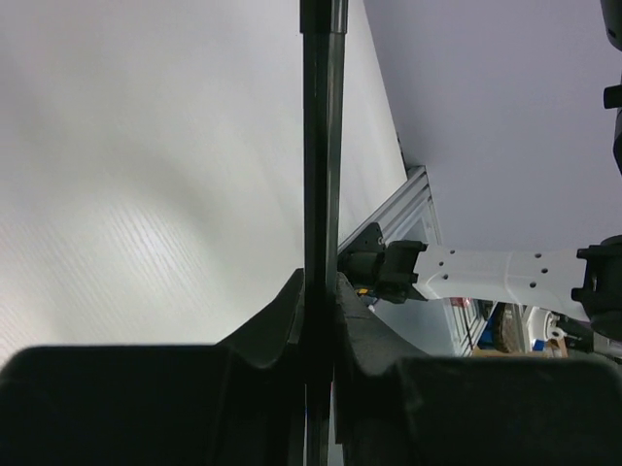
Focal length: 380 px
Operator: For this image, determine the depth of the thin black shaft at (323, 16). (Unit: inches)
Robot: It's about 3.2 inches away.
